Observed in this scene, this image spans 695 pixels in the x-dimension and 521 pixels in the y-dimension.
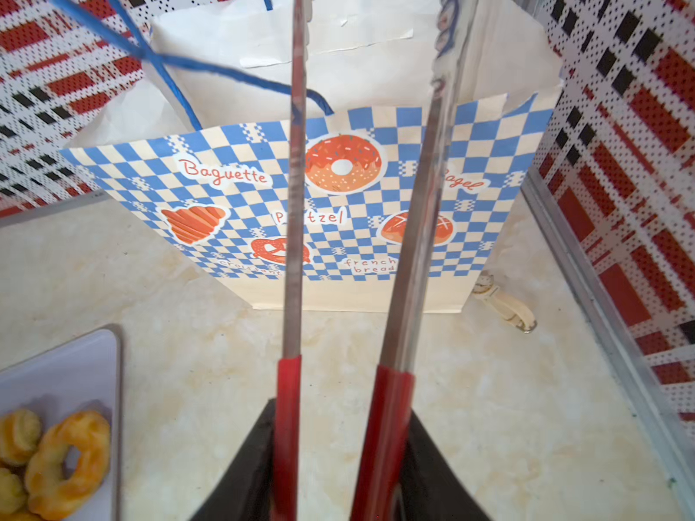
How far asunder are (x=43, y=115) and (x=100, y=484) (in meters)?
0.540

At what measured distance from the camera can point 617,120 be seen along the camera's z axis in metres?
0.326

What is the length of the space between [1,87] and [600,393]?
0.874 metres

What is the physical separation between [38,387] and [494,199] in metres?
0.624

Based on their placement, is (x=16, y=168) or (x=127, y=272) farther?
(x=16, y=168)

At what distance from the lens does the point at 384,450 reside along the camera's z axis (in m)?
0.063

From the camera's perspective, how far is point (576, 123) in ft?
1.256

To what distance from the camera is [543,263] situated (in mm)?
372

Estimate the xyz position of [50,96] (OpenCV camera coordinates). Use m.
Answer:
(-0.475, -0.245, 0.441)

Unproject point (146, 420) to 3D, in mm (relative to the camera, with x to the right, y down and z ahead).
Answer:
(-262, 194, 371)

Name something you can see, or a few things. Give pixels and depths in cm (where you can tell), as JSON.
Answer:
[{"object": "ring donut", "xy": [68, 450]}, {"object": "wristwatch", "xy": [504, 306], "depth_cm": 35.1}]

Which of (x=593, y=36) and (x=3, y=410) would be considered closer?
(x=593, y=36)

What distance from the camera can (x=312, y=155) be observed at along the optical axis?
15.3 cm

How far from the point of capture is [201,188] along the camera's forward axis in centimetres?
19.0

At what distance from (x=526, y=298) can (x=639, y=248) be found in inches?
4.91

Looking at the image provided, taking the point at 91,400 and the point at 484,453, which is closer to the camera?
the point at 484,453

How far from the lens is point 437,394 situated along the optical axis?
0.333 meters

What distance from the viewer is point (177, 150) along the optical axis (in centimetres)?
16.2
